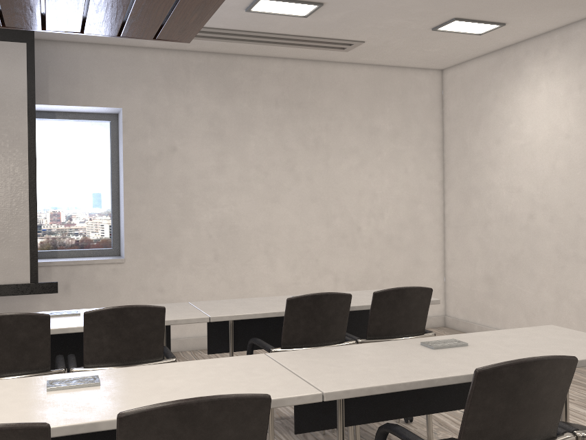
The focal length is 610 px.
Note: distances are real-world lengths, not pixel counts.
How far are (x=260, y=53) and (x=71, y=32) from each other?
2.68 m

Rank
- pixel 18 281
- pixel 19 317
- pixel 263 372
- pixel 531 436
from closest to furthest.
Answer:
pixel 531 436, pixel 263 372, pixel 19 317, pixel 18 281

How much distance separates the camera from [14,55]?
4749mm

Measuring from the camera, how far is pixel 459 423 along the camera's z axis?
12.8ft

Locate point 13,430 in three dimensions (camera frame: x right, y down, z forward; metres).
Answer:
(-0.59, 0.45, 1.28)

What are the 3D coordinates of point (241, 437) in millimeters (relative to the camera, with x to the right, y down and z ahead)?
(-128, 540, 1520)

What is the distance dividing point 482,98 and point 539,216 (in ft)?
4.71

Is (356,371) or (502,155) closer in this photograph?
(356,371)

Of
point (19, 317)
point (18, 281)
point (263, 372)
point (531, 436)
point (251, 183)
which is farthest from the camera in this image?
point (251, 183)

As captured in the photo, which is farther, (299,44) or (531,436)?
(299,44)

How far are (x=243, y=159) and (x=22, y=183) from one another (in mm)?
2162

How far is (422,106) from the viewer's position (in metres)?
6.91

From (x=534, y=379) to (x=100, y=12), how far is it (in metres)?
2.79

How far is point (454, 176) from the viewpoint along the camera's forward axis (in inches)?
270

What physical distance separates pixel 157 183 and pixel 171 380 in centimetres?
390

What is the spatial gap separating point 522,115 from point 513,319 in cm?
197

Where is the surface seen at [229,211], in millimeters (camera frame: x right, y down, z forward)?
(-641, -86, 6087)

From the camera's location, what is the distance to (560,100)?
5.43m

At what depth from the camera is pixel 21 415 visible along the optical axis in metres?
1.77

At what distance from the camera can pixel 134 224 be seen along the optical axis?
5.74 m

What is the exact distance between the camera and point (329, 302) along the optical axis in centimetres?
321

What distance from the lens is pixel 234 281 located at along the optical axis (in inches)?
241
